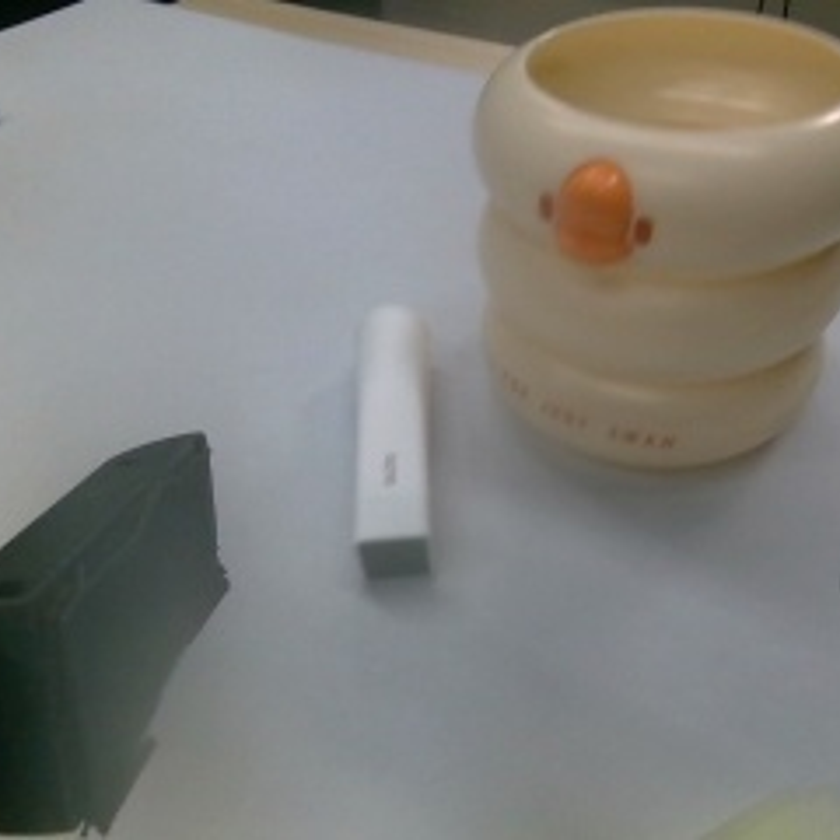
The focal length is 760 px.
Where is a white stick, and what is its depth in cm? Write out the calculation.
Location: (393, 439)
Edges: (358, 441), (428, 441)
Size in the image = 428 - 358 = 70 px
Real size ≈ 1.9 cm
Depth = focal length · real size / size in the image = 760 · 1.9 / 70 = 20.6 cm
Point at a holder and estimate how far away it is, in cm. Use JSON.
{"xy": [677, 236], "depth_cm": 16.1}
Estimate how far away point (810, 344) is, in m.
0.210
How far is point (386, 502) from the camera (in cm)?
19.2
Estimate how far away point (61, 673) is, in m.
0.062
